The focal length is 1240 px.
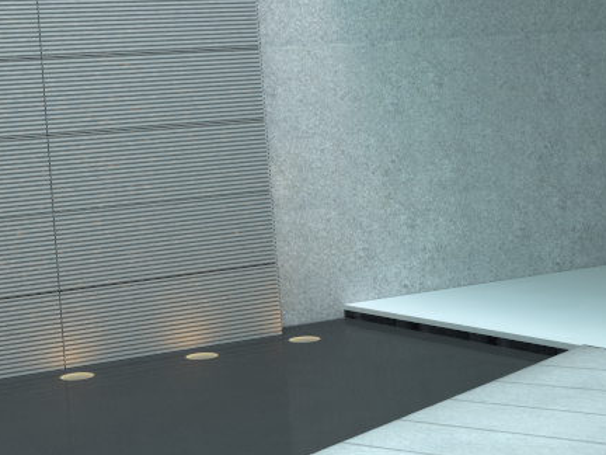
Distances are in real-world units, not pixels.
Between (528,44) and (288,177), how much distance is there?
1532 mm

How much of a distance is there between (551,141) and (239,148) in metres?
1.88

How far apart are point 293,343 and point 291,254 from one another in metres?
0.57

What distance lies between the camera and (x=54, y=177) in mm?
4874

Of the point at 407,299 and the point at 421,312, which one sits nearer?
the point at 421,312

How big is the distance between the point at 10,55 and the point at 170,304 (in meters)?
1.22

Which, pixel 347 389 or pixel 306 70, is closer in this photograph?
pixel 347 389

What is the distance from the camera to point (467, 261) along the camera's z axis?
6159 millimetres

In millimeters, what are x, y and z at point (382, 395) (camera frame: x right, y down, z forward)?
(252, 541, 4152)

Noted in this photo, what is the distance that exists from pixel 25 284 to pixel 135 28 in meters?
1.13

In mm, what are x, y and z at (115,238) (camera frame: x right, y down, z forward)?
(-760, 44, 5029)

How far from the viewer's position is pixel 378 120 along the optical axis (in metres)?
5.87

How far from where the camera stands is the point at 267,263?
17.7ft

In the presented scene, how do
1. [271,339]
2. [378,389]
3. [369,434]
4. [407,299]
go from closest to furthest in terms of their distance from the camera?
[369,434] < [378,389] < [271,339] < [407,299]

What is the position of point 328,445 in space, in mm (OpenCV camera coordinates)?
(68, 604, 3555)

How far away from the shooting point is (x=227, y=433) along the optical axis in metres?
3.76

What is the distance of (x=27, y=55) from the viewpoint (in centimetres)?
481

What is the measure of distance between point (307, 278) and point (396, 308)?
0.42 meters

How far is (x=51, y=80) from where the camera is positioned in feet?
15.9

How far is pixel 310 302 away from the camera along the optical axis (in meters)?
5.72

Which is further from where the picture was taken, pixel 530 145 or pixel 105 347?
pixel 530 145

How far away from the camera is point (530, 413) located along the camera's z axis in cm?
354

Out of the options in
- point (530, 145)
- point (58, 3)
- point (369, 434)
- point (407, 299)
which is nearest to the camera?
point (369, 434)
